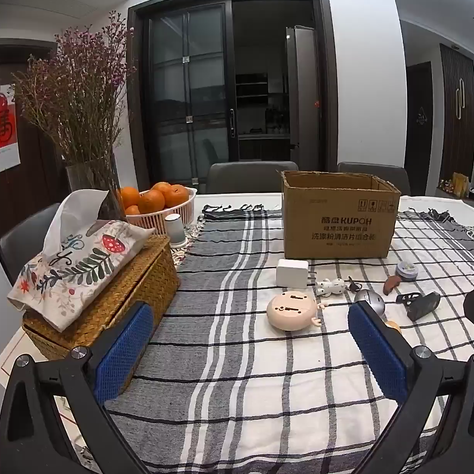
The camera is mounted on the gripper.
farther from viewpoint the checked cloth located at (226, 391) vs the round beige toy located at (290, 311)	The round beige toy
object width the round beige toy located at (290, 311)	2.7 inches
